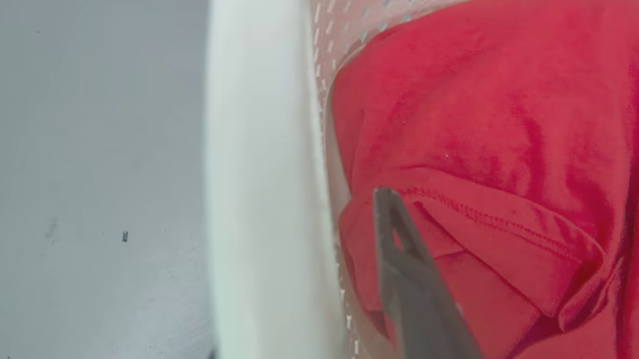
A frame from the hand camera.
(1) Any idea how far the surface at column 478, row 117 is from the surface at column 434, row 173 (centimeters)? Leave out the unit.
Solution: 4.0
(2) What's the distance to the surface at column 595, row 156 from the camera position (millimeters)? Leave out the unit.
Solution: 226
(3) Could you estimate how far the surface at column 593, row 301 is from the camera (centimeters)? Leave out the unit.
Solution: 21.0
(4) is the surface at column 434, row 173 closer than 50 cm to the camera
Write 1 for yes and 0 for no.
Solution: 1
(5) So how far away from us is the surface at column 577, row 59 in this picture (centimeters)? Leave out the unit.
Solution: 21.5
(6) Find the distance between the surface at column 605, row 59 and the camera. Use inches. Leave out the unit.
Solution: 8.4
